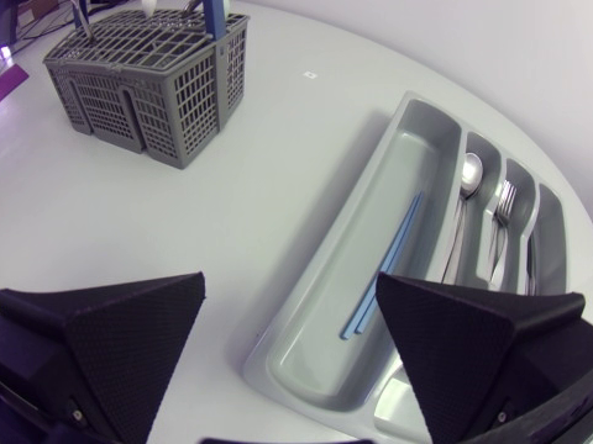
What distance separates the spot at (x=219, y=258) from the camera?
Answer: 23.2 cm
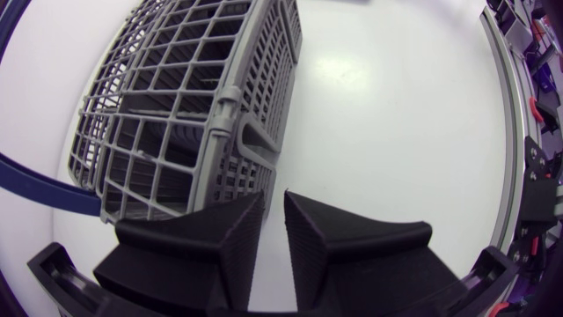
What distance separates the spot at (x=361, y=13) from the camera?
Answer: 20.5 cm
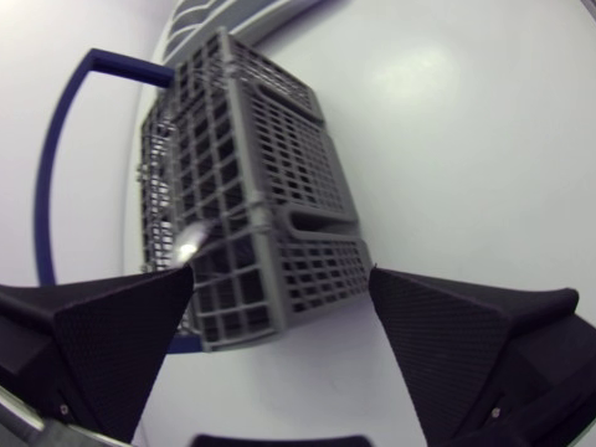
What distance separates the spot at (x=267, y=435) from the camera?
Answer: 26.6 cm
